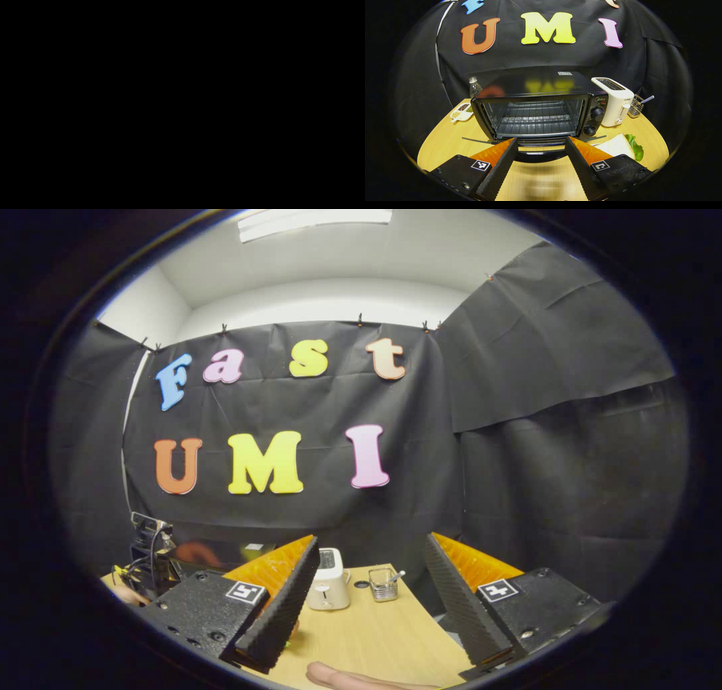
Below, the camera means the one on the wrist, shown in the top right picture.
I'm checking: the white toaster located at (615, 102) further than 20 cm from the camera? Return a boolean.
true
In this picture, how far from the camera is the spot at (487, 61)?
54.8 cm.
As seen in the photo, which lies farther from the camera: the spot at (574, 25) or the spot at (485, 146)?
The spot at (574, 25) is farther.
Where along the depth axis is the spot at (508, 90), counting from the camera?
Roughly 22.3 cm from the viewpoint.
